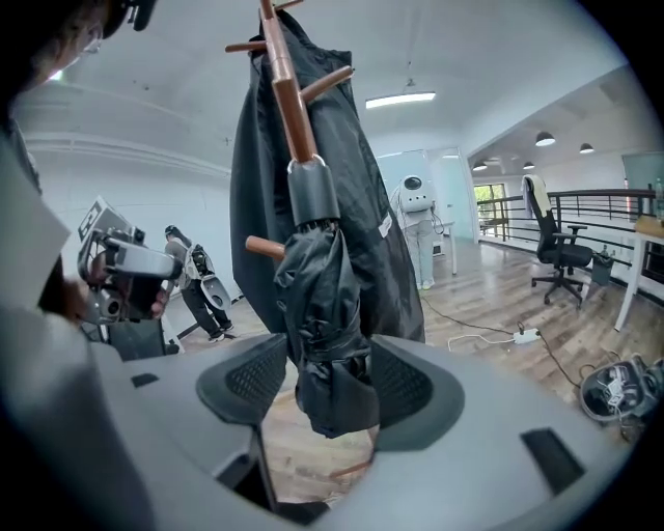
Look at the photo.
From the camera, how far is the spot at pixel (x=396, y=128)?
295cm
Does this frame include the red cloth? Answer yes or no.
no
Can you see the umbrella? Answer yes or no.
yes
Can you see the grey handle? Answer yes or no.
yes
